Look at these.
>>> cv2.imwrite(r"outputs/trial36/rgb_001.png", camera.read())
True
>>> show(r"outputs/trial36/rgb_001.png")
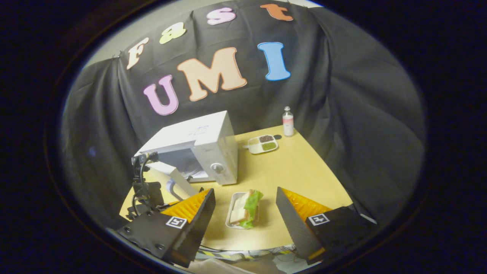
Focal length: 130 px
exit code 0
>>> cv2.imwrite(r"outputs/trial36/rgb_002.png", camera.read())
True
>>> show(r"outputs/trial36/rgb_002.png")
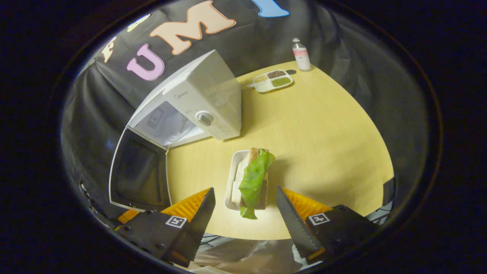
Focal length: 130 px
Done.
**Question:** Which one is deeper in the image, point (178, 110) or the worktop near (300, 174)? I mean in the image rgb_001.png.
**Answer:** Point (178, 110)

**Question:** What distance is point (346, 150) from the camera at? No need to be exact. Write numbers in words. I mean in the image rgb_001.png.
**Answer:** Sixty-five centimetres

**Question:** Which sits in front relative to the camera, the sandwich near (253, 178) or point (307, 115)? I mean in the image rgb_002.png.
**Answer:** The sandwich near (253, 178)

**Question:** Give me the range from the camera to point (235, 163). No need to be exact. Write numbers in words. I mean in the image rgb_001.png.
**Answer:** Fifty-two centimetres

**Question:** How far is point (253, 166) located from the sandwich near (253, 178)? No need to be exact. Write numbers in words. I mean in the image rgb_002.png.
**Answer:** Two centimetres

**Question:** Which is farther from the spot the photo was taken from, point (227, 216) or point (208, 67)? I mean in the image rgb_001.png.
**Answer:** Point (208, 67)

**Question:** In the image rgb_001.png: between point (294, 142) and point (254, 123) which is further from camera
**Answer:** Point (254, 123)

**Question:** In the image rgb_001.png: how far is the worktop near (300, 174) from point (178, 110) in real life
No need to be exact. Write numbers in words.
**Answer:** Eighty-four centimetres

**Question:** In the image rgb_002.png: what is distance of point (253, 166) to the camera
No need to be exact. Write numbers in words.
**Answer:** Seventeen centimetres

